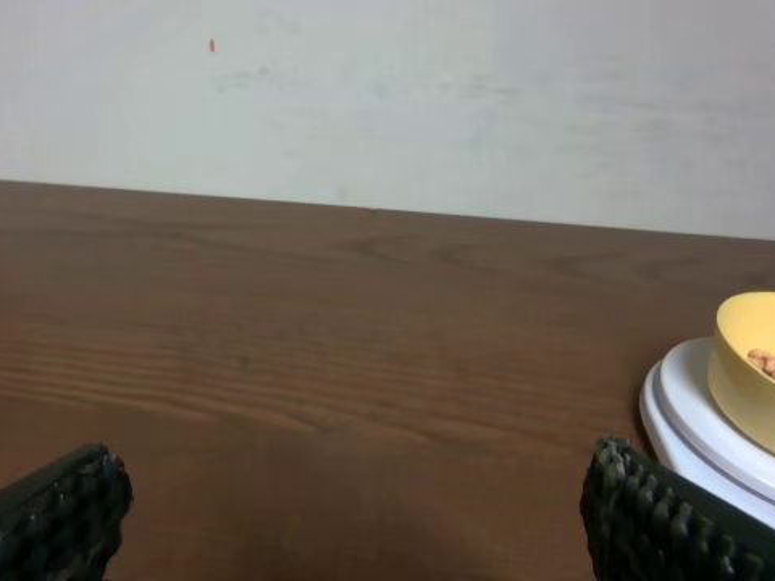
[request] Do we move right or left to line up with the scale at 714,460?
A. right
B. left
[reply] A.
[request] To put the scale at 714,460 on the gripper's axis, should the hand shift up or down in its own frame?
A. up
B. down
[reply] B.
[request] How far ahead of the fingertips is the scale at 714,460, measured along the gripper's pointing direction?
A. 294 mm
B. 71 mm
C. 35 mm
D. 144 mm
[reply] D.
